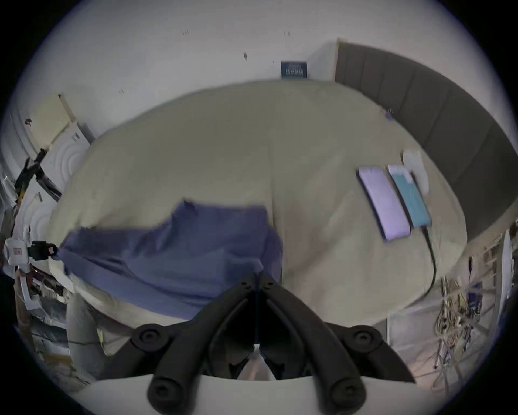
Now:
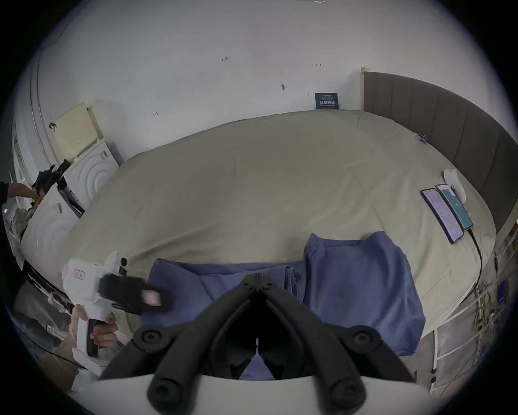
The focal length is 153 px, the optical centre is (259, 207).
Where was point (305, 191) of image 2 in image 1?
[203, 179]
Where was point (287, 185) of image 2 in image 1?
[192, 171]
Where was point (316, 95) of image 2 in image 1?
[282, 63]
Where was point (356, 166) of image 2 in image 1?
[278, 147]
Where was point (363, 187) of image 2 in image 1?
[272, 175]
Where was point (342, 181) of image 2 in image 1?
[248, 167]
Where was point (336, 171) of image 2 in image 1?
[249, 153]
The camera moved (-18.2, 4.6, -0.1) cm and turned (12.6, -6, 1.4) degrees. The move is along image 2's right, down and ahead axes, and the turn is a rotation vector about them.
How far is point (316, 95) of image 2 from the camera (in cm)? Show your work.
Same point in image 1: (282, 63)
Lens distortion: too large to triangulate
Depth by eye ≈ 83.6 cm
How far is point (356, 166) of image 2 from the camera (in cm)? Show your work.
Same point in image 1: (278, 147)
Lens distortion: too large to triangulate
Depth by eye ≈ 34.6 cm
